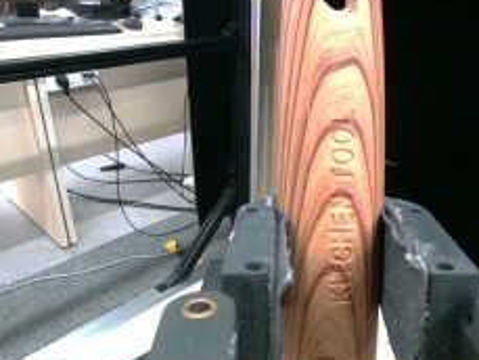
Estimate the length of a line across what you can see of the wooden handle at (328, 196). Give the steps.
Actual size ~ 2.5 cm
Endpoints: (277, 196), (383, 196)
Size in the image = 383 - 277 = 106 px
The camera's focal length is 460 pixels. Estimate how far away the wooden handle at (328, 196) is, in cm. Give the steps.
Depth = focal length * actual size / size in the image = 460 * 2.5 / 106 = 10.8 cm
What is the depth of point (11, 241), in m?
1.744
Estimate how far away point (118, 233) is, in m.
1.839
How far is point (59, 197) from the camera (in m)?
1.654
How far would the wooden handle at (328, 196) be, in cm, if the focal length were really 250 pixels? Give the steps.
Depth = focal length * actual size / size in the image = 250 * 2.5 / 106 = 5.9 cm
